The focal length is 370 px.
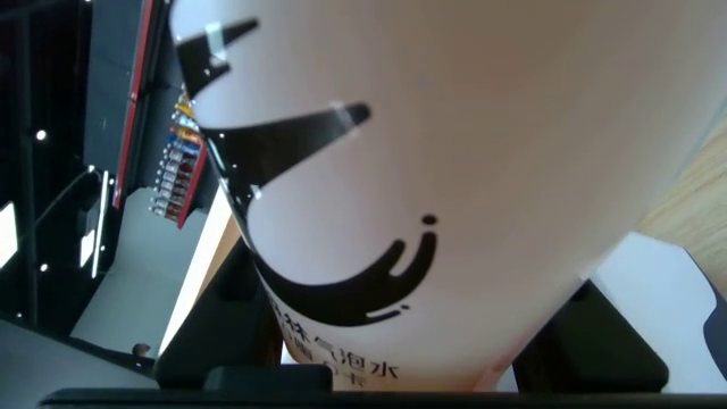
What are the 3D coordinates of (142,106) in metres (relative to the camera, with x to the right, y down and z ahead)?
(-1.178, -0.523, 1.988)

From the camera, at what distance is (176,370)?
0.067 m

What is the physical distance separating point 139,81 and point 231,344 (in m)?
2.223

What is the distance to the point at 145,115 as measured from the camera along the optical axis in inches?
79.99

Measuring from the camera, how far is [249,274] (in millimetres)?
89

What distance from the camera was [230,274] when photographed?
88 mm

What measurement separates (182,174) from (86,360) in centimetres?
184.1

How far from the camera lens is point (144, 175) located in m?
2.238

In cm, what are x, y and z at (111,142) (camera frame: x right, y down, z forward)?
(-145.8, -35.8, 216.0)

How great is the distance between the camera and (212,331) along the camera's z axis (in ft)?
0.244

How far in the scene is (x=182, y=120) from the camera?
6.535ft

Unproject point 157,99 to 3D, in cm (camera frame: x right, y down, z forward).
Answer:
(-109.2, -55.6, 197.8)

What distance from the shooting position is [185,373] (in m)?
0.067

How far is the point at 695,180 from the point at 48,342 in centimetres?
65.4

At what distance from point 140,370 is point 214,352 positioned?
1.762 ft

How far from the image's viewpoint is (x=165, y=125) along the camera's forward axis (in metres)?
2.050
